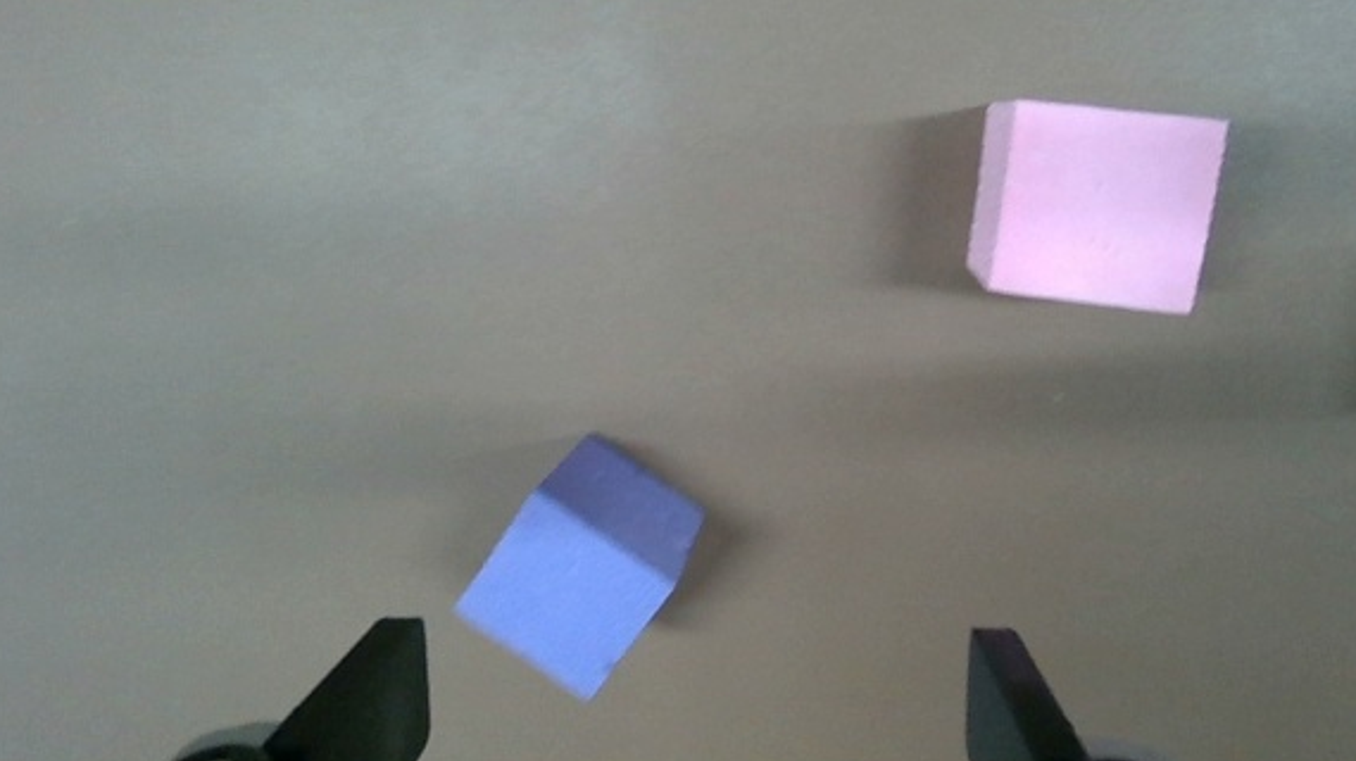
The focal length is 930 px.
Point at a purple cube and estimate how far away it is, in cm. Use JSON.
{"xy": [579, 564], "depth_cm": 32.0}
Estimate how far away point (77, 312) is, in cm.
38.3
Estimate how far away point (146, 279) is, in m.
0.38
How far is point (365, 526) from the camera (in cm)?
39.2
